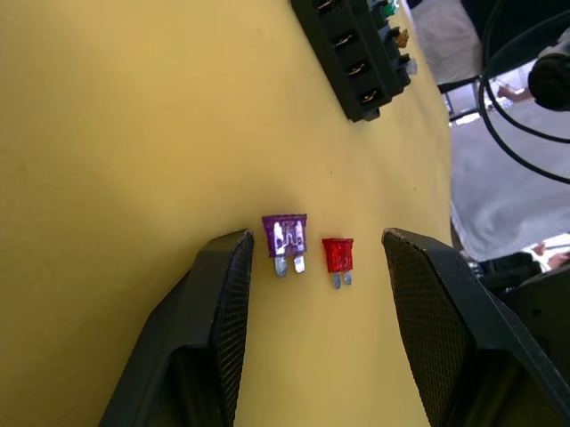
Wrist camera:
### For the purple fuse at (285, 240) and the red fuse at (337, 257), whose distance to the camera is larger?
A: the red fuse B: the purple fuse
A

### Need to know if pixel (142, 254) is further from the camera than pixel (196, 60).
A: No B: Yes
A

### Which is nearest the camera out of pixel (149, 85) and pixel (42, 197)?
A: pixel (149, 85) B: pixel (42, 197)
B

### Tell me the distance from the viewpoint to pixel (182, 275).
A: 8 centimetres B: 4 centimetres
A

